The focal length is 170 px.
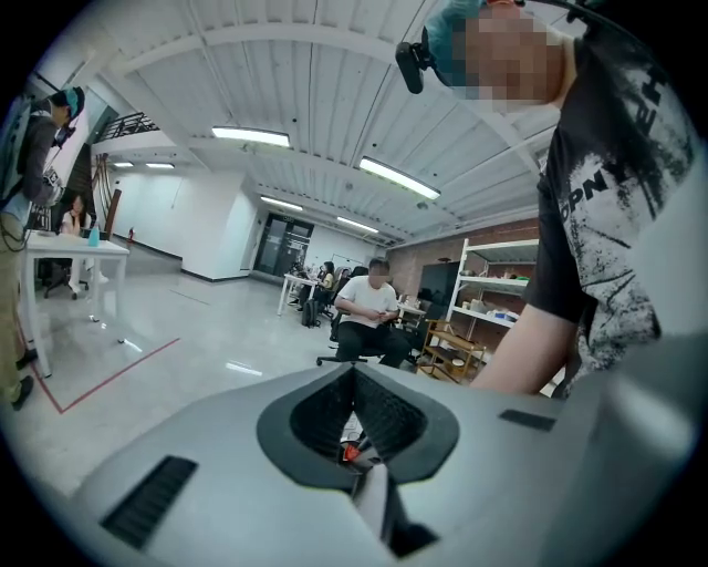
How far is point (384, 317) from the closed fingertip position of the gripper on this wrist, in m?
1.401

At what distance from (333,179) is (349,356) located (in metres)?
3.408

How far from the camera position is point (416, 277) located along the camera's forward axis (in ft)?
14.264

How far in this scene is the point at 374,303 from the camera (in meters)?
1.505

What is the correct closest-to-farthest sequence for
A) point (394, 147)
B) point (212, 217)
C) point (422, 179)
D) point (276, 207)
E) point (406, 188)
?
point (394, 147), point (422, 179), point (406, 188), point (212, 217), point (276, 207)

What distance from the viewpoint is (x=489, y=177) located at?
5.710 feet

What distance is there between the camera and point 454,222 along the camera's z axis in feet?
10.789

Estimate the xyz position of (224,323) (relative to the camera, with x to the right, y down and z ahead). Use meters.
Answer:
(-1.699, 0.563, 1.865)

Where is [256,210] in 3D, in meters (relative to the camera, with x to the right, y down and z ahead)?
(-3.033, -2.228, 4.629)

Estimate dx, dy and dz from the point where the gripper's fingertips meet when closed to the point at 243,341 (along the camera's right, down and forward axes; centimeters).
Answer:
(-125.1, 63.8, 155.5)

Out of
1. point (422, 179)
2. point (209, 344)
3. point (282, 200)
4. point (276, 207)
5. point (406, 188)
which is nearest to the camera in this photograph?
point (209, 344)

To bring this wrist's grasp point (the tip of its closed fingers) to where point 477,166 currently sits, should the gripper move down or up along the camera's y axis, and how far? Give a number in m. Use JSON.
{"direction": "up", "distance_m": 1.411}

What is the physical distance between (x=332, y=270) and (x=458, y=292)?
2.423 m

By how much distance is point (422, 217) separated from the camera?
12.429 ft

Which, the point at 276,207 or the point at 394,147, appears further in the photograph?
the point at 276,207

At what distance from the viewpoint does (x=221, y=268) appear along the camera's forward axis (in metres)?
3.755

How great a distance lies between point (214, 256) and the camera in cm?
341.3

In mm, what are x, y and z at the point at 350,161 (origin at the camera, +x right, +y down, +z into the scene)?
(-37, -2042, 2477)

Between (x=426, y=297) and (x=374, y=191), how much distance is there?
2443 millimetres

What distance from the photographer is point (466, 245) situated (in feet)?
6.978

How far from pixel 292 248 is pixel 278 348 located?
381.0cm

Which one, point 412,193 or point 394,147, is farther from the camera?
point 412,193

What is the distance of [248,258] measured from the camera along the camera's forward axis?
5041 mm

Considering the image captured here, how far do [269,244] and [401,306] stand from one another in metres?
4.298

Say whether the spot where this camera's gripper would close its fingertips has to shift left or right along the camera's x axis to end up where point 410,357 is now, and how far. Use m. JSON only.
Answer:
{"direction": "right", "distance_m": 0.840}

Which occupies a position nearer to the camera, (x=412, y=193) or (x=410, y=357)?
(x=410, y=357)

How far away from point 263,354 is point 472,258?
336.3 cm
